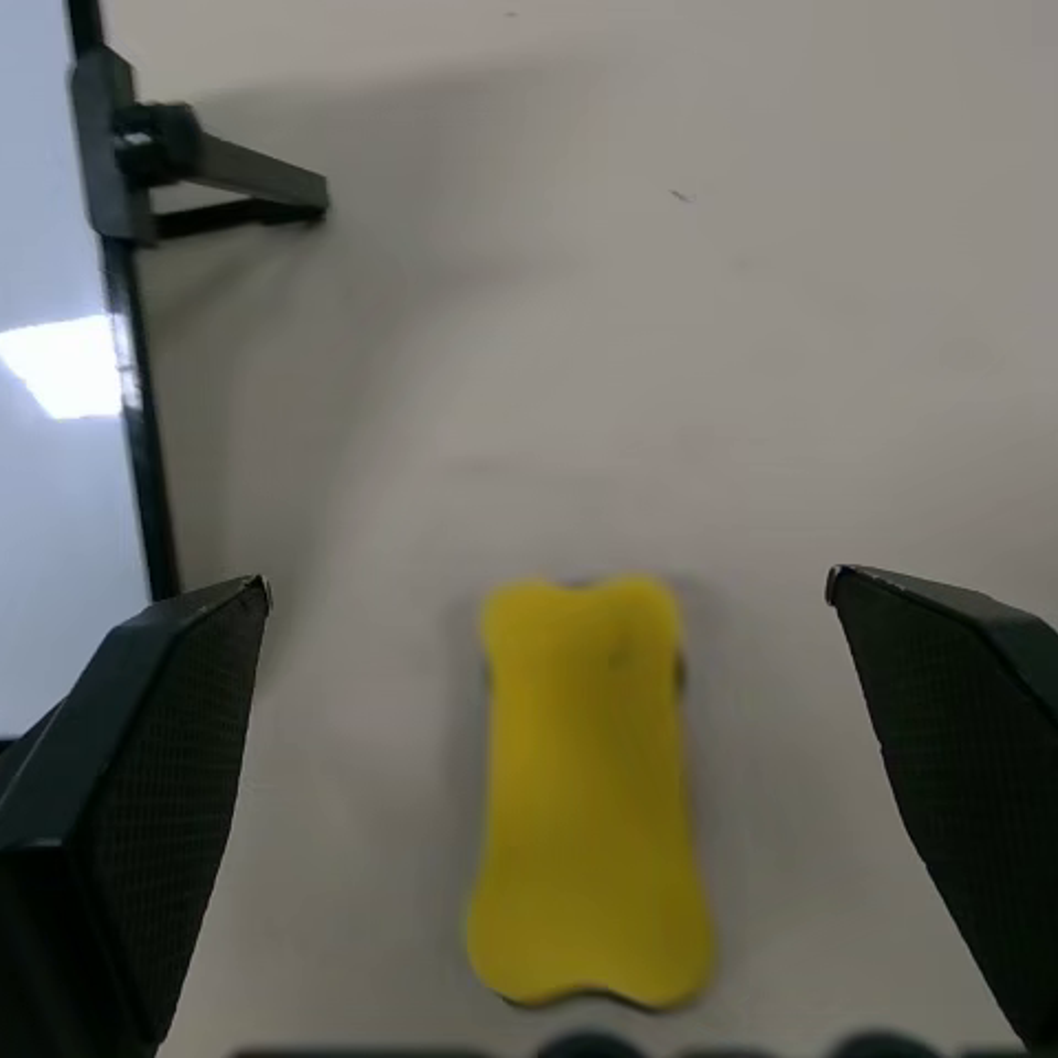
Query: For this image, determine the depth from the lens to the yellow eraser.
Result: 155 mm.
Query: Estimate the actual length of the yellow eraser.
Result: 72 mm.
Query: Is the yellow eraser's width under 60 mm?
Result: Yes.
